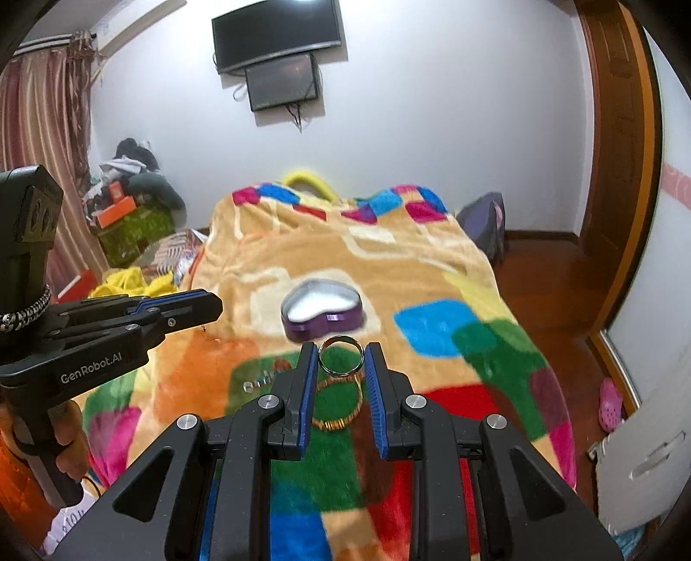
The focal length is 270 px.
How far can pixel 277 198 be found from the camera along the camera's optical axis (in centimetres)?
79.3

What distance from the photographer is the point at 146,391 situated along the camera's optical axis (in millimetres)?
243

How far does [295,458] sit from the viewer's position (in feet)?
0.220

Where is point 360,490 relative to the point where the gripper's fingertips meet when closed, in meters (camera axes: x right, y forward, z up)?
(0.017, 0.031, -0.122)

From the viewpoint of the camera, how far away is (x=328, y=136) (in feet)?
4.487

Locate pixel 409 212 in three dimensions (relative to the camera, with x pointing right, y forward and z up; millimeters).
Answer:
(220, 773, 224)

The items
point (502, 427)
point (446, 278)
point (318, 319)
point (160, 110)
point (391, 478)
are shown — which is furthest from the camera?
point (160, 110)

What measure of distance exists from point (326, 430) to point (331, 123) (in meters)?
1.526

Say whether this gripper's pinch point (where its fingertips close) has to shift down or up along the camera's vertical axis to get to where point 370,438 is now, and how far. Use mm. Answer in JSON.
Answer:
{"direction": "down", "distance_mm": 93}

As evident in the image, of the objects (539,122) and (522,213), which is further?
(522,213)

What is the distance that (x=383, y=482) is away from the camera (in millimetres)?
164

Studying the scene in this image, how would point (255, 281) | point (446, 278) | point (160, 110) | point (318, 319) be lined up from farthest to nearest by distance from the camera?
point (160, 110)
point (255, 281)
point (446, 278)
point (318, 319)

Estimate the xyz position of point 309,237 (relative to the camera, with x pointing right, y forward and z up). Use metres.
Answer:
(-0.052, 0.503, 0.092)

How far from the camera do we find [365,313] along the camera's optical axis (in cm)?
35.0

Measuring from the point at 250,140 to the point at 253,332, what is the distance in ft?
4.873

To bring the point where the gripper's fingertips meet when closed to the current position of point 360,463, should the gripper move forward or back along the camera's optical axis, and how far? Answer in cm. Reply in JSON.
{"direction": "forward", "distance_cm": 5.1}

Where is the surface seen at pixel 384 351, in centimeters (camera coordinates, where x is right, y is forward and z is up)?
(5.1, 28.1, -7.2)

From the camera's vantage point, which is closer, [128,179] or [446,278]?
[446,278]

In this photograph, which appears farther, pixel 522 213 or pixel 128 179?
pixel 522 213

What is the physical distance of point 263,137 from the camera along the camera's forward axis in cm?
138.5

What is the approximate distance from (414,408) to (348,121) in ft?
5.135

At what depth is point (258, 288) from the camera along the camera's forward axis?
433 millimetres

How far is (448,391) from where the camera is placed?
0.218m

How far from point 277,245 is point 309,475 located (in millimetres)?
411

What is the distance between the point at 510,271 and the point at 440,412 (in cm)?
160.9

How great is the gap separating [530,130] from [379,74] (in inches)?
39.62

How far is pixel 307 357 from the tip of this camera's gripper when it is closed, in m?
0.027
